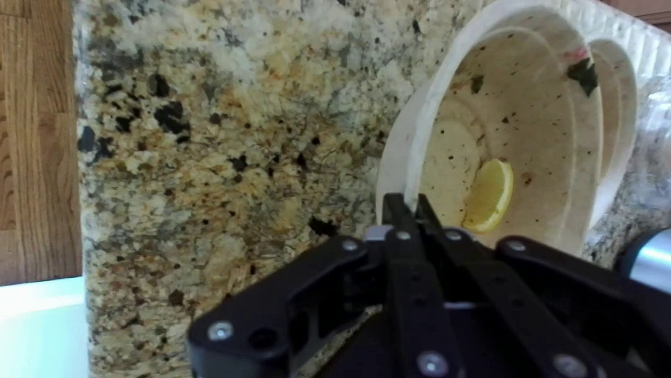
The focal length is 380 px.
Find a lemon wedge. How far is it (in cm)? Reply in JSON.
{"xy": [490, 196], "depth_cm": 27.8}
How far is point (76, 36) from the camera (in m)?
0.205
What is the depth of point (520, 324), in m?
0.080
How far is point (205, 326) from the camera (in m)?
0.086
